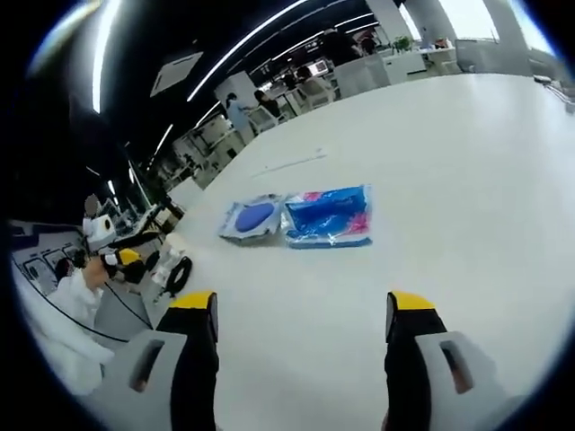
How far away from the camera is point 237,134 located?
4129 millimetres

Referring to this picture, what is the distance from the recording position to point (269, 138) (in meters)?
0.955

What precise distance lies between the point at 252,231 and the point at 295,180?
0.523 feet

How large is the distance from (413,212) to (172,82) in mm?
4185

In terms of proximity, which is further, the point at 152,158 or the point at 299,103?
the point at 152,158

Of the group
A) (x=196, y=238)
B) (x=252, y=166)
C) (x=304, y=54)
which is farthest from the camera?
(x=304, y=54)

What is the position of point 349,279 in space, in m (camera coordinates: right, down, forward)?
(0.058, 0.080, 0.198)

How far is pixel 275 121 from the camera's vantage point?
2.860 metres

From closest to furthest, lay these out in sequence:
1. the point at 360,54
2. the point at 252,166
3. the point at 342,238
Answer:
the point at 342,238 < the point at 252,166 < the point at 360,54

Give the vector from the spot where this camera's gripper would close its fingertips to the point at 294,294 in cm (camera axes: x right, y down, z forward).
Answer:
(-1.5, 5.1, 9.3)

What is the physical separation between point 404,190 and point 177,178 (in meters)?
6.074

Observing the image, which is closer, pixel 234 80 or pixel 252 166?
pixel 252 166

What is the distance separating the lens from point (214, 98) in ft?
14.720

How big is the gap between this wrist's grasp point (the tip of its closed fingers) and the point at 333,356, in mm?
92

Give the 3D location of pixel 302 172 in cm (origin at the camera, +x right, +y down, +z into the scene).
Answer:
(1.2, -8.7, 45.0)

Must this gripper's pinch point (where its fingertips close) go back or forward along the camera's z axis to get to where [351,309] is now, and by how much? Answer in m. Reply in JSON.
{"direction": "forward", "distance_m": 0.043}

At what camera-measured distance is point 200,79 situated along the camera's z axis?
138.66 inches

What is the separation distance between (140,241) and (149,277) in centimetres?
35.6

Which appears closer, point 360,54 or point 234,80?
point 360,54

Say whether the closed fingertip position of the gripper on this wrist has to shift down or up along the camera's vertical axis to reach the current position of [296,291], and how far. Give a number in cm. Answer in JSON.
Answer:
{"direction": "down", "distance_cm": 4.8}

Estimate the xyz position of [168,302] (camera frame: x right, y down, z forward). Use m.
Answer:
(-0.325, 0.235, 0.353)

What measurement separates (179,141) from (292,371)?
19.827 ft

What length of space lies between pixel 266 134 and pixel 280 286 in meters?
1.057

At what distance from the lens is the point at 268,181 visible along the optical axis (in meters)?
0.522

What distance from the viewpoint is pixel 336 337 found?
0.509 ft

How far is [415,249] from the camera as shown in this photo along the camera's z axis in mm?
177

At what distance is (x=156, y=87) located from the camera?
213.1 cm
